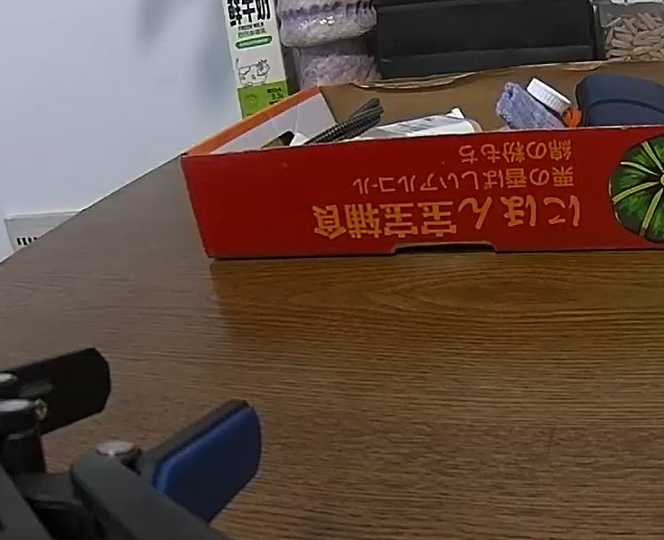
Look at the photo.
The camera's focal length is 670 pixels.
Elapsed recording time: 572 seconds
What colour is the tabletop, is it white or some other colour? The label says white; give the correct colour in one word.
Brown
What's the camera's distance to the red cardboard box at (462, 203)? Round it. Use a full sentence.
The estimated depth of the red cardboard box at (462, 203) from the camera is 36 cm.
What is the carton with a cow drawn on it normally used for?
It is normally used for holding milk.
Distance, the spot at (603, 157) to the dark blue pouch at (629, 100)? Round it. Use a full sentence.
From the spot at (603, 157) to the dark blue pouch at (629, 100) it is 12 cm.
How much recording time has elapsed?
572 seconds
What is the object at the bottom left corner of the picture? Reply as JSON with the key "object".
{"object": "gripper"}
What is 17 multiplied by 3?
51
